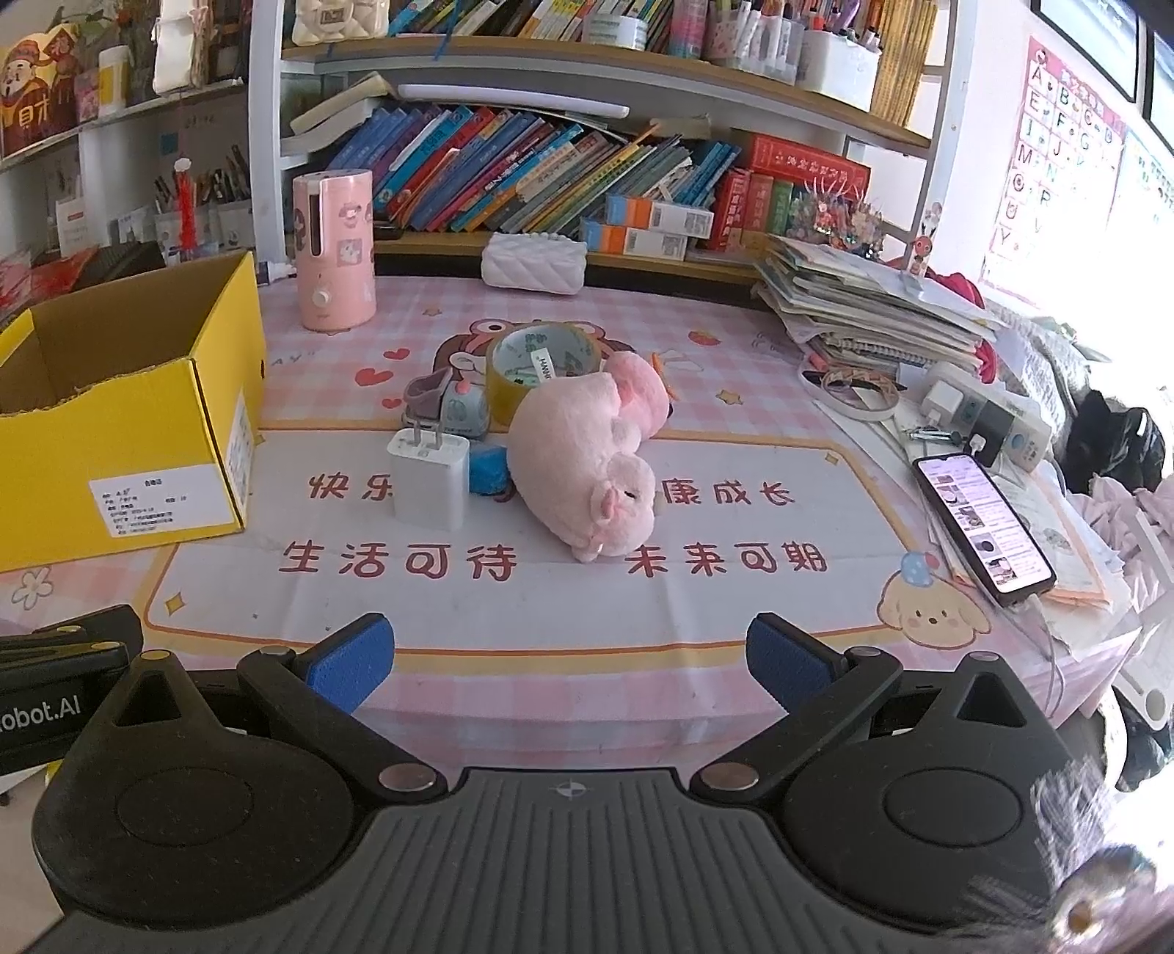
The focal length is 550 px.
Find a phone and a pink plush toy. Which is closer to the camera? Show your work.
Phone: at (992, 538), depth: about 33.2 cm
Pink plush toy: at (577, 432), depth: about 28.8 cm
Depths: 28.8 < 33.2
Answer: pink plush toy
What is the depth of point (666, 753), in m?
0.222
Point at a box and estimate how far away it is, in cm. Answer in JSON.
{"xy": [637, 213], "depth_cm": 65.4}
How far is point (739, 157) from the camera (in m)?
0.694
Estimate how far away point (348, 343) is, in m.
0.485
